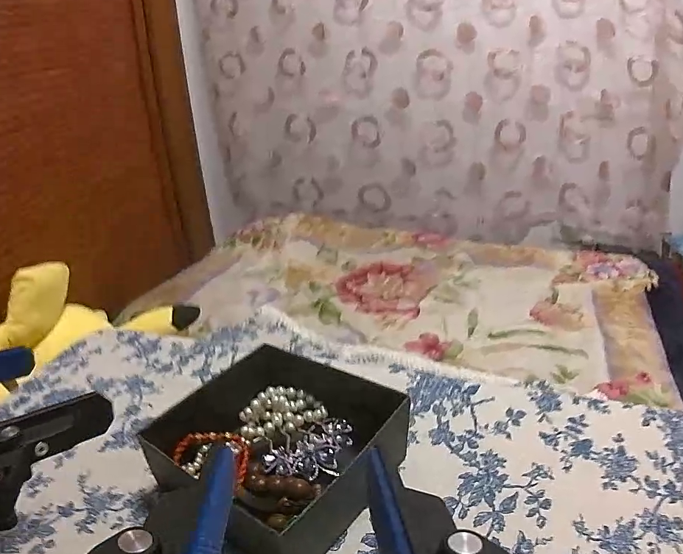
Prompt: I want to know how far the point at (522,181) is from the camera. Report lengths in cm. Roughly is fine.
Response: 191

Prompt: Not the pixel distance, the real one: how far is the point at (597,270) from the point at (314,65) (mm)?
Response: 1506

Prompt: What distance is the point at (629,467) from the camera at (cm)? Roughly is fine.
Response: 26

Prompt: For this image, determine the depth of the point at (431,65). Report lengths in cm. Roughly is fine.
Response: 183

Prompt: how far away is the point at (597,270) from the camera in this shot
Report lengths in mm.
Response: 1167

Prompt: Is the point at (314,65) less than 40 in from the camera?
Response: No

